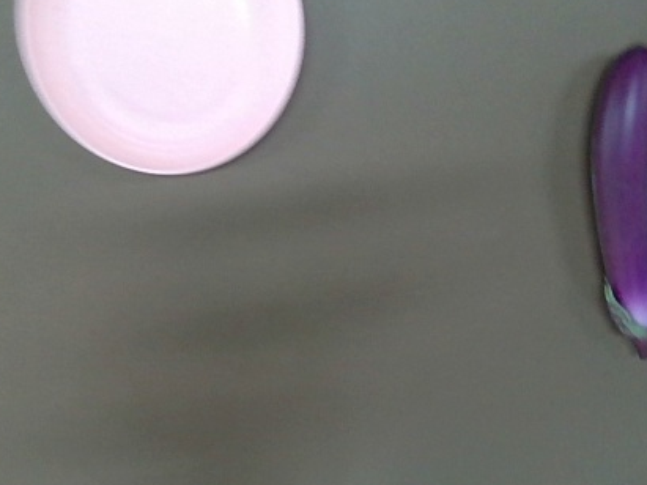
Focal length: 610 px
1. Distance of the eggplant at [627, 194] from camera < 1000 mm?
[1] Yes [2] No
1
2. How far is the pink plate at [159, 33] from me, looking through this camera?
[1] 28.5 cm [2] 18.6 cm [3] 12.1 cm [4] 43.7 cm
4
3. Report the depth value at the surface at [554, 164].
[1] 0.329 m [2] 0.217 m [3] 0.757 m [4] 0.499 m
4
